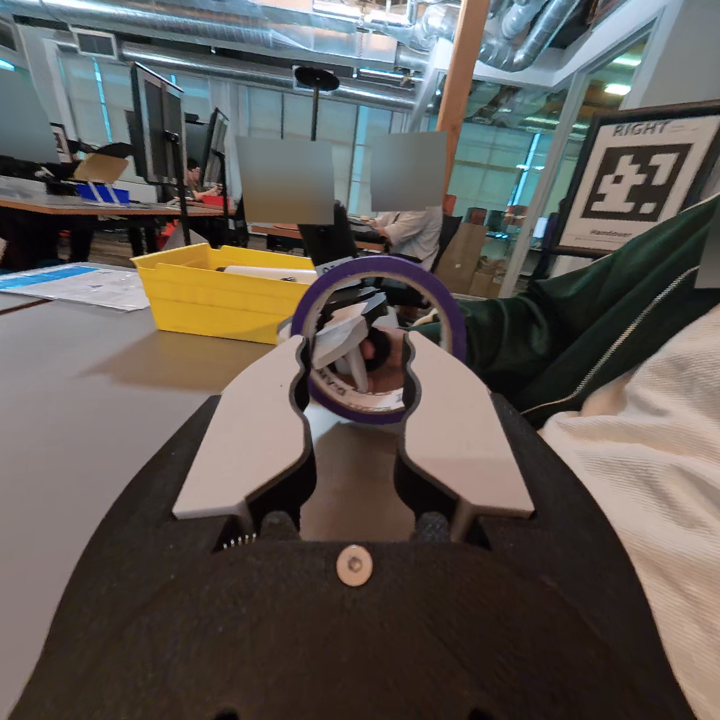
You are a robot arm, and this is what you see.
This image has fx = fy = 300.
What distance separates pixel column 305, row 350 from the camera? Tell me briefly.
Somewhere near 0.119 meters.

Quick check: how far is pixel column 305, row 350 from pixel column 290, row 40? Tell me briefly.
Estimated: 5.782 meters.

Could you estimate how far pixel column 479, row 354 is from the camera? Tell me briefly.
Roughly 0.390 meters from the viewpoint.

